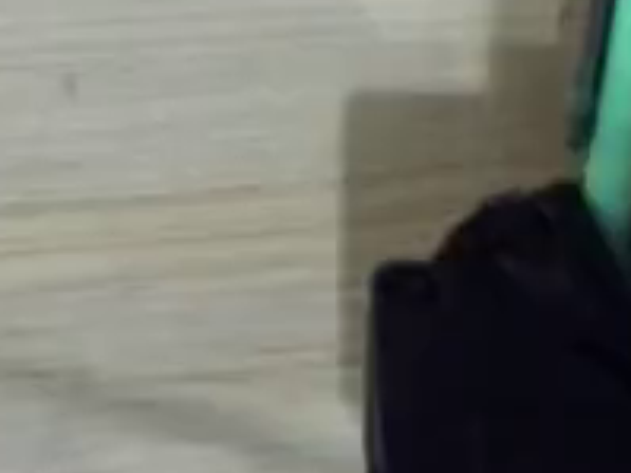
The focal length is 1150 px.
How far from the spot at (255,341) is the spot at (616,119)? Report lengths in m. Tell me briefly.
They're about 0.080 m apart.

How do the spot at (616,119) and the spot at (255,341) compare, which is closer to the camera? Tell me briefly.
I'd say the spot at (616,119).

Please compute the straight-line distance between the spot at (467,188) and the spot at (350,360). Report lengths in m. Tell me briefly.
I get 0.041 m.

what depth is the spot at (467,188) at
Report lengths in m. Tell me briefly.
Roughly 0.208 m.

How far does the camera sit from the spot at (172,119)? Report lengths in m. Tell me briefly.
Roughly 0.205 m from the viewpoint.

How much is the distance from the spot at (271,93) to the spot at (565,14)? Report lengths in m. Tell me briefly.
Roughly 0.053 m.

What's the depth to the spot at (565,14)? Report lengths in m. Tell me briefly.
Estimated at 0.194 m.

